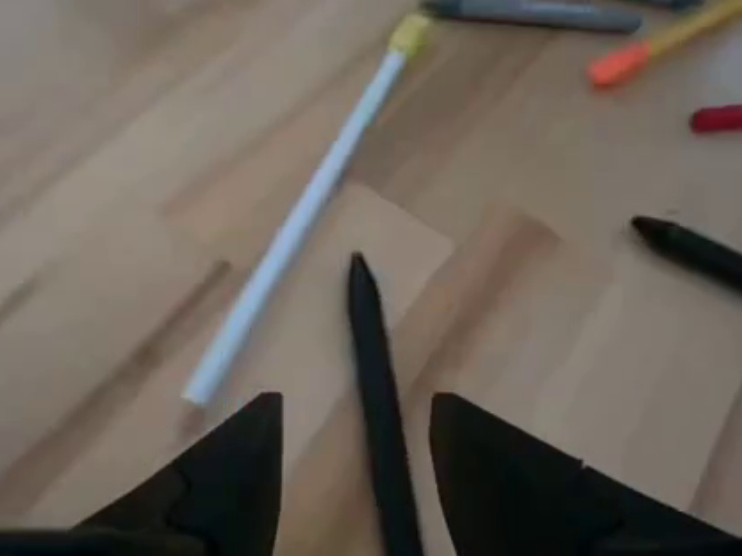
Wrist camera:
[request] If the camera were rotated 180 degrees about its viewing axis, would the yellow pencil seen at (612, 70) appear to the right of the gripper?
[reply] no
[request] If a marble started at the yellow pencil seen at (612, 70) and rolled straight toward the left edge of the photo, would it cross the photo's centre line?
[reply] yes
[request] If the hand sits mid-frame, which side of it, right or left, has more room to spare because of the black pen seen at (678, 245)?
[reply] left
[request] When adding a border on one side to centre the black pen seen at (678, 245), which side is left without a border, left or right?
[reply] left
